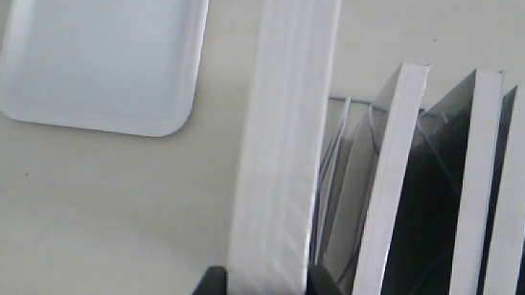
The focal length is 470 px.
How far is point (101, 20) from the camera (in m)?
0.463
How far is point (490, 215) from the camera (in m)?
0.193
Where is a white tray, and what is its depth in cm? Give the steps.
Position in the image: (106, 43)
Edges: (6, 30), (200, 53)
Size in the image = sqrt((200 - 6)**2 + (53 - 30)**2) = 195 px
Physical size ~ 19.9 cm
Distance from the camera = focal length * physical size / size in the image = 470 * 19.9 / 195 = 48.0 cm
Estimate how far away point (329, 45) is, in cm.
10.2
